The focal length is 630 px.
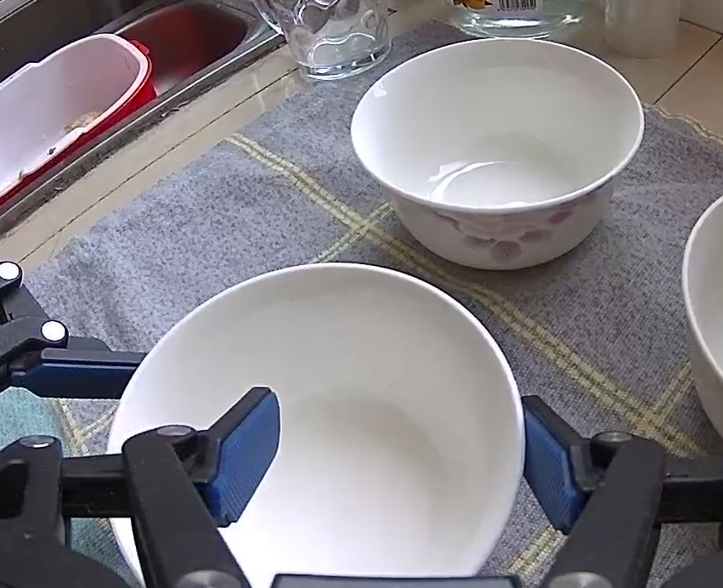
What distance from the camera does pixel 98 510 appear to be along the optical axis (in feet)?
0.288

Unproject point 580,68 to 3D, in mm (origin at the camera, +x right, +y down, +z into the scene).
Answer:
(91, -94, 241)

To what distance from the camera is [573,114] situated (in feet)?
0.810

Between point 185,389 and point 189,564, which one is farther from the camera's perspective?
point 185,389

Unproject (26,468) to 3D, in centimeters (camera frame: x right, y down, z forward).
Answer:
(-5.0, 2.6, 8.2)

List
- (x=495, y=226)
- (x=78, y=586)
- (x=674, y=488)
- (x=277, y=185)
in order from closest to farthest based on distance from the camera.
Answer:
(x=78, y=586)
(x=674, y=488)
(x=495, y=226)
(x=277, y=185)

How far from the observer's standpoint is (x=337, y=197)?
0.293 meters

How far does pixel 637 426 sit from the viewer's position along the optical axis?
192 millimetres

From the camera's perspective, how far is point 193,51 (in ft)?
1.675

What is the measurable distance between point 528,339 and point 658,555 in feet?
0.298

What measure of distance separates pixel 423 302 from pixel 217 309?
0.056 meters

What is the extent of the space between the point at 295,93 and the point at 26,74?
325 mm

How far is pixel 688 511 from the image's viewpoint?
83 mm

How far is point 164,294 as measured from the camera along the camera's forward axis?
0.276 metres

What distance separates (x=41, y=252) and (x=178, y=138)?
10.8 centimetres

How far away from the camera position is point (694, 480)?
0.270 feet

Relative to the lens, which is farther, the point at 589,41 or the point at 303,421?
the point at 589,41

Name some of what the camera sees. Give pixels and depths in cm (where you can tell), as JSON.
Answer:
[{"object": "sink", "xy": [96, 16]}, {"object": "red-and-white bin", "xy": [36, 127], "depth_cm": 52.1}]
